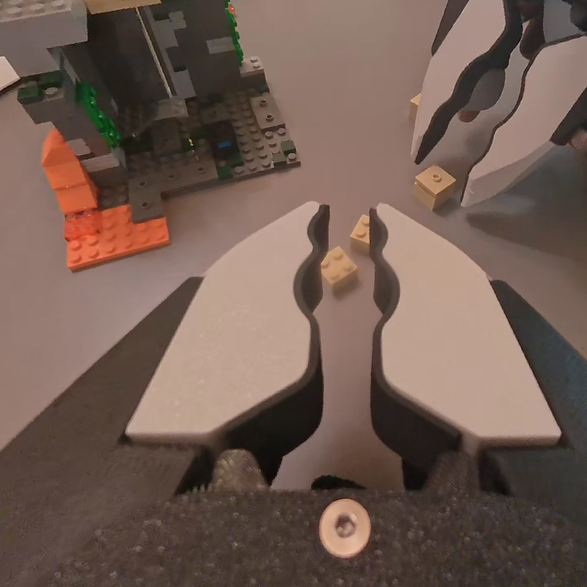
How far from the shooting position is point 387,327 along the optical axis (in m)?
0.081

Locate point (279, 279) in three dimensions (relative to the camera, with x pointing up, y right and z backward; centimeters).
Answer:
(0.4, -0.2, -9.5)

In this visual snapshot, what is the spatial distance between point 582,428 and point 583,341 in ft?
0.474

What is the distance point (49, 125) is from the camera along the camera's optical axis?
28.6 centimetres

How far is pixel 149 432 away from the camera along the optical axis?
0.070 metres

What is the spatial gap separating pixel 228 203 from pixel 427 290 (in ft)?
0.563

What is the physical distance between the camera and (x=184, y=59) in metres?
0.256

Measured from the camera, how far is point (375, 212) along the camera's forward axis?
0.115 meters

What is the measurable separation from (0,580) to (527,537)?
60mm

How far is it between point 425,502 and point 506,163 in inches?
6.78

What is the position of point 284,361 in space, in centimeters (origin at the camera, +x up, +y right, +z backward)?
(-1.1, -0.1, -7.8)

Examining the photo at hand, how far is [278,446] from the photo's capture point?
0.076m

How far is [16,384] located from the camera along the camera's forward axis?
0.201 meters

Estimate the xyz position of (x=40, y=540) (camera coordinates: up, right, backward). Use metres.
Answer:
(-0.029, -0.029, -0.060)

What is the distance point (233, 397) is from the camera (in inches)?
2.87

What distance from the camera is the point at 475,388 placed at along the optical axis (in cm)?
6.9
